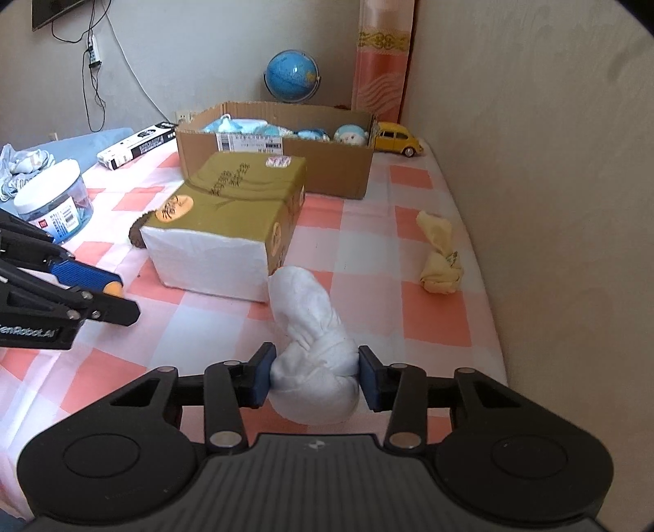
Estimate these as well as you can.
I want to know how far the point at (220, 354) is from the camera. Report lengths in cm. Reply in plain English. In this image, the depth of the point at (220, 354) is roughly 19.0 centimeters.
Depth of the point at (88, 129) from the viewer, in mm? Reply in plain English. Seen from the camera, the point at (88, 129) lies at a depth of 1217 millimeters.
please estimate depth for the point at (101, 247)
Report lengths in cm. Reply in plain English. The point at (101, 247) appears at a camera distance of 25.5 centimeters.
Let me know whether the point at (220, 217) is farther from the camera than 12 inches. No
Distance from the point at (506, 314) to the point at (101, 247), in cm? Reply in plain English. Measured in 3D, the distance from the point at (101, 247) to the point at (506, 314) is 38.2 centimeters.
